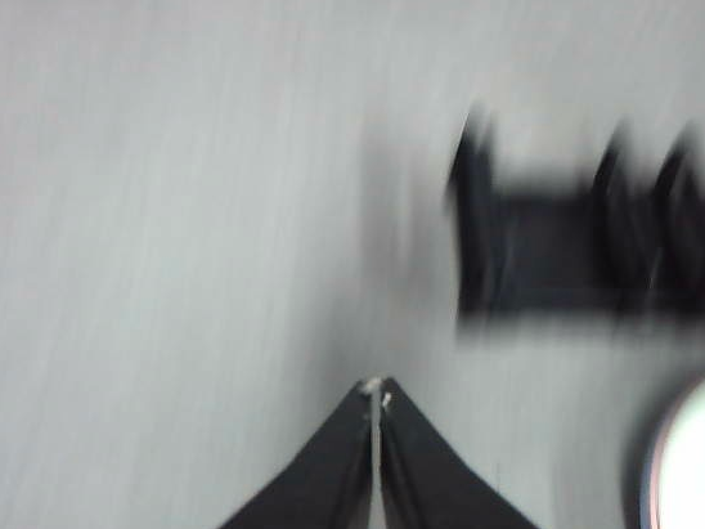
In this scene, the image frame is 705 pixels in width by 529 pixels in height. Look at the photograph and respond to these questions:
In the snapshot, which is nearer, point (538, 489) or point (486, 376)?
point (538, 489)

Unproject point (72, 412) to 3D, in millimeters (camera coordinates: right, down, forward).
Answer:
(-175, 93, 377)

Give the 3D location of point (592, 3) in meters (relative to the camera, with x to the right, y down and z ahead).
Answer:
(0.249, -0.271, 0.597)

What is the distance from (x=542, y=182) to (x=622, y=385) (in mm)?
176

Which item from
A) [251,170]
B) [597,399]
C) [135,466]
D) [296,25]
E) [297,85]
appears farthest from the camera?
[296,25]

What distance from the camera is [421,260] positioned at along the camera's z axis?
1.449ft

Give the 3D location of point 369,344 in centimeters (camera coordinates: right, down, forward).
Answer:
(1.2, 5.6, 40.7)

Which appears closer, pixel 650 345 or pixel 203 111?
pixel 650 345

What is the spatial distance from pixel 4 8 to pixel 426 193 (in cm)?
43.1

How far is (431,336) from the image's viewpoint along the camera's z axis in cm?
41.2

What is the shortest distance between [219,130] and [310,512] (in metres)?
0.46

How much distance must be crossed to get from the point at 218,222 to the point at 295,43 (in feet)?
0.68

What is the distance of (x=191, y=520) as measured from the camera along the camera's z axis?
349 millimetres

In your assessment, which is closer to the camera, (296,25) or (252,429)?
(252,429)

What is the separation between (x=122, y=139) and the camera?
0.49m

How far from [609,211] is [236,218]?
0.914 ft

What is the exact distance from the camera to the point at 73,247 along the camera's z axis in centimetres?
43.5

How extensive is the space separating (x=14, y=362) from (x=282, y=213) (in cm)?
20.5

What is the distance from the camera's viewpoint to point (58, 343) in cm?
39.9

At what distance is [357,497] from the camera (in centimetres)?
9.7

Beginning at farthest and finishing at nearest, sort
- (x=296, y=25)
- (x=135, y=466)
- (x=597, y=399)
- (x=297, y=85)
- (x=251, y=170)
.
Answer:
(x=296, y=25), (x=297, y=85), (x=251, y=170), (x=597, y=399), (x=135, y=466)

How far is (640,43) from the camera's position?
57.1 centimetres

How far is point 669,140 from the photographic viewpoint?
0.51 metres
